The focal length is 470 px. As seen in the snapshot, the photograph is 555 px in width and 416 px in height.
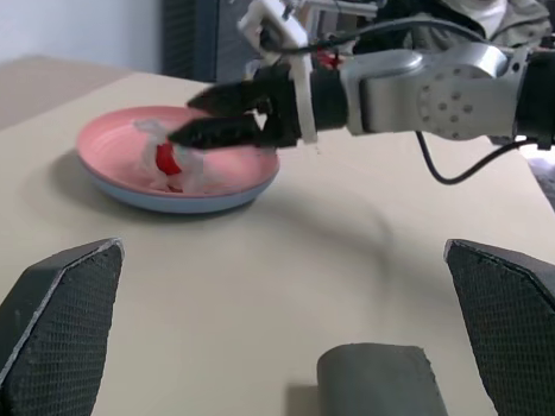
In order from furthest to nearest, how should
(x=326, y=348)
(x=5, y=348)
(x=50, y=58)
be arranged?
(x=50, y=58), (x=326, y=348), (x=5, y=348)

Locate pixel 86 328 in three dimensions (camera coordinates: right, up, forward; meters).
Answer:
(-0.033, -0.021, 0.079)

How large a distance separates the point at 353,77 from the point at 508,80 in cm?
10.2

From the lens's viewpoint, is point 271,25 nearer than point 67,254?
No

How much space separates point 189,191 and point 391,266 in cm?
18.2

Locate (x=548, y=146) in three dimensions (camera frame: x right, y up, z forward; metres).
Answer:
(0.185, 0.042, 0.333)

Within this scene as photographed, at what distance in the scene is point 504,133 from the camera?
0.337 meters

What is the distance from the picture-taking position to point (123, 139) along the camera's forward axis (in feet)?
1.557

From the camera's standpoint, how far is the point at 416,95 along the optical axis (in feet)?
1.131

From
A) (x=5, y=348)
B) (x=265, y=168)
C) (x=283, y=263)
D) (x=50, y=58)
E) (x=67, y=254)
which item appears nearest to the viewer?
(x=5, y=348)

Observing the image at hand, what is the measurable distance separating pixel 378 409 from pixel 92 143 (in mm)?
357

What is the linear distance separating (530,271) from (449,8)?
4.364 feet

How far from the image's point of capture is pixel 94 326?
8.3cm

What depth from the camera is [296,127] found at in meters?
0.368

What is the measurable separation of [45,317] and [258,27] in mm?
311

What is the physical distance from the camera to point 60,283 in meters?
0.071

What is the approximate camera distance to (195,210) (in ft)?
1.261

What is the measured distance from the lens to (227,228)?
0.386m

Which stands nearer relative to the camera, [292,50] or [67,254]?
[67,254]

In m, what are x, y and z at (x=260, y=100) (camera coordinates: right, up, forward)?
(-0.014, 0.085, 0.370)

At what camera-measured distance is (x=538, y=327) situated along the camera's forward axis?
0.074 metres

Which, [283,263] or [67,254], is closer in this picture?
[67,254]
